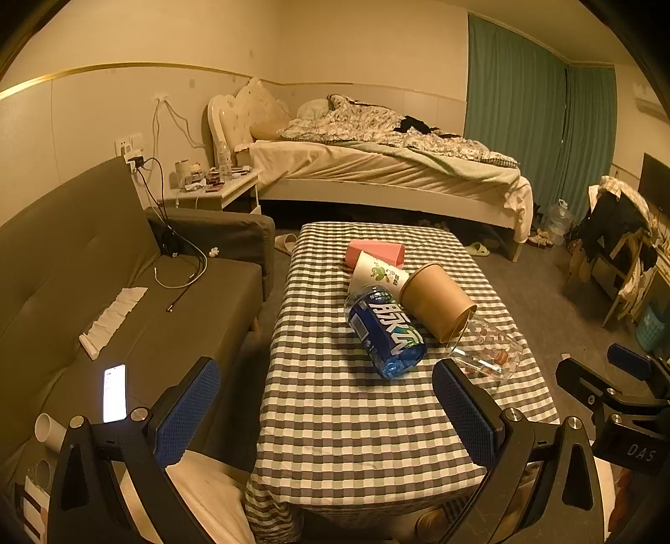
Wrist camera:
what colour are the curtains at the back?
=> The curtains are teal green.
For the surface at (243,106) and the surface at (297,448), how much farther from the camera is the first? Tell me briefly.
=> My estimate is 47.3 inches.
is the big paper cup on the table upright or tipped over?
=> tipped over on its side
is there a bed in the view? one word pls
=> Yes
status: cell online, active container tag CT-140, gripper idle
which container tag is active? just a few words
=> container tag CT-140
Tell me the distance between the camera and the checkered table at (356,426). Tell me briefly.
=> The checkered table at (356,426) sits about 9.6 inches away.
